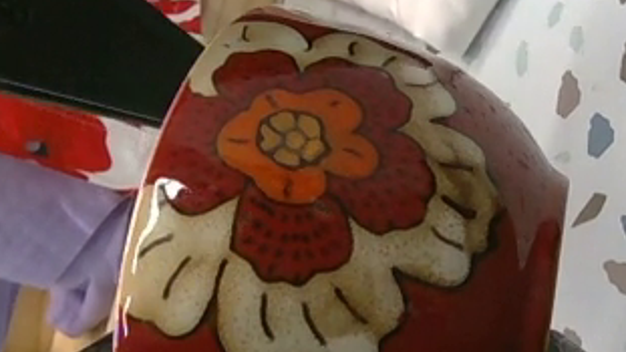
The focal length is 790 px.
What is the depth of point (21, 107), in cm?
31.2
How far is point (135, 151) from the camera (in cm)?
33.4
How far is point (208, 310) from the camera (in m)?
0.112
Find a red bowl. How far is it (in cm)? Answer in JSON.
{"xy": [343, 246], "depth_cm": 11.5}
